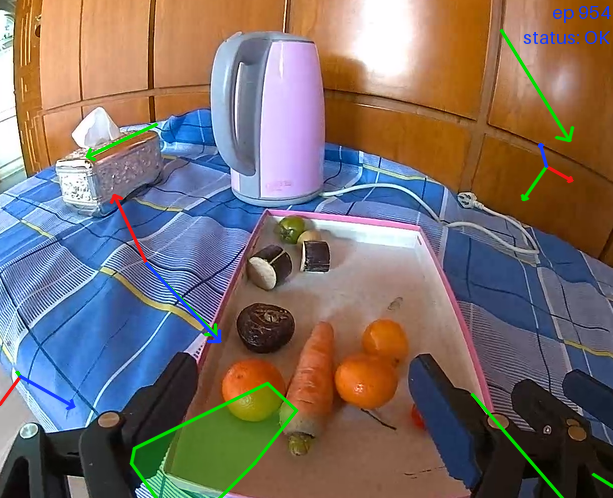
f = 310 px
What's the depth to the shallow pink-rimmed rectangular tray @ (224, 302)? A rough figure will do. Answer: Approx. 23 centimetres
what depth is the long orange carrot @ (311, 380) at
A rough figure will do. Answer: Approx. 17 centimetres
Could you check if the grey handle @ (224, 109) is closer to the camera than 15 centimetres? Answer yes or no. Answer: No
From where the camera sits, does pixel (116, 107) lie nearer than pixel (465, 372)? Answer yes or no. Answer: No
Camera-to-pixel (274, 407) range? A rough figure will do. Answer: Approx. 16 centimetres
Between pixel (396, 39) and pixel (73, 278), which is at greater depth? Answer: Pixel (396, 39)
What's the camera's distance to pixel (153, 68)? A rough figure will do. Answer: Approx. 63 centimetres
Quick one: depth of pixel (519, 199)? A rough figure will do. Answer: Approx. 50 centimetres
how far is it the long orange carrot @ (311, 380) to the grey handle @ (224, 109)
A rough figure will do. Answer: Approx. 29 centimetres
